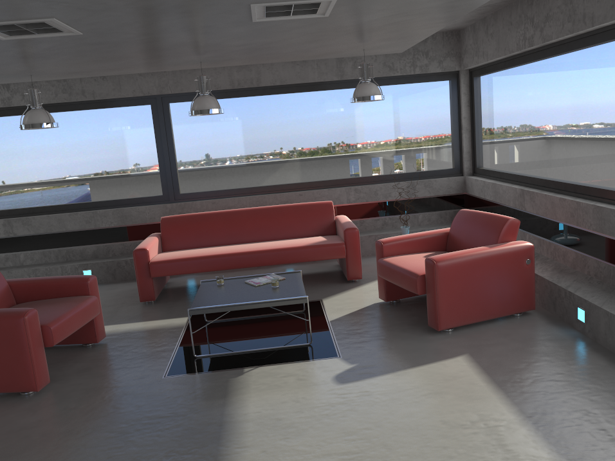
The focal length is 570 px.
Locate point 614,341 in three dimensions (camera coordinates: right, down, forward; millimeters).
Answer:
(2276, 824, 4191)

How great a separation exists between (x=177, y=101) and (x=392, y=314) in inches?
172

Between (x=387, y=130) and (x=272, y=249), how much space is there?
2834 millimetres

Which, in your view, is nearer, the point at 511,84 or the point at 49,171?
the point at 511,84

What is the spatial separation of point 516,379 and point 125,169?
605 cm

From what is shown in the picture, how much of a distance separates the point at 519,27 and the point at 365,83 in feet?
5.68

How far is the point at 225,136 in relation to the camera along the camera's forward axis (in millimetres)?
8061

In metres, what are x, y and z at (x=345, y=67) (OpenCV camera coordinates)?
(0.53, -2.24, 7.87)

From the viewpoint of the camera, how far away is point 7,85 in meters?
7.60

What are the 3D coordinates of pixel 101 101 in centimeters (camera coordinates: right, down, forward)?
(-280, -175, 780)

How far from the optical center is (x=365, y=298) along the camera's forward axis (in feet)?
20.0

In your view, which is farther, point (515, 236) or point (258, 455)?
point (515, 236)

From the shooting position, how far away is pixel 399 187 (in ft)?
26.9

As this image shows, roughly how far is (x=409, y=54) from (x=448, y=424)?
18.9 feet

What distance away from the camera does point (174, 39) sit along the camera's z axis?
470cm

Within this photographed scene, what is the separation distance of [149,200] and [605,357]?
6070mm

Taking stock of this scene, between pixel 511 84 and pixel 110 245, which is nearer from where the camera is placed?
pixel 511 84

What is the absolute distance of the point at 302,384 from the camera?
417cm

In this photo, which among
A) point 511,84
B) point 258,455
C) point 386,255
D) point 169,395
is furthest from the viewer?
point 511,84

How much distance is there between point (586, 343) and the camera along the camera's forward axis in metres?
4.42

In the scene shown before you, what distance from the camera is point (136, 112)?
312 inches

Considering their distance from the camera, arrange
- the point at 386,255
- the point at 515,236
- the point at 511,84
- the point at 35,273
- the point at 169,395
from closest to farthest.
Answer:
1. the point at 169,395
2. the point at 515,236
3. the point at 386,255
4. the point at 511,84
5. the point at 35,273

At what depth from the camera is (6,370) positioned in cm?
434
